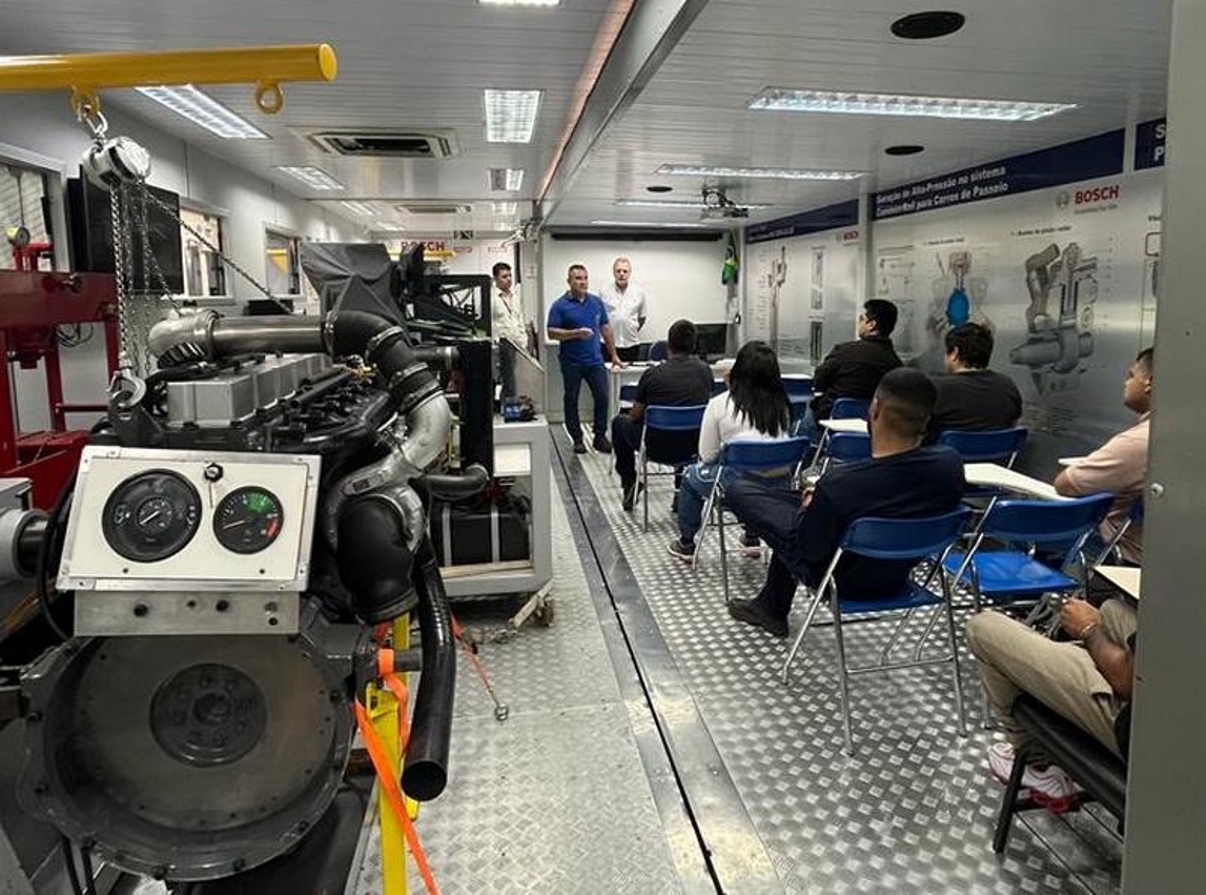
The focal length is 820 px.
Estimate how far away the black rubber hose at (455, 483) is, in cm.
214.6
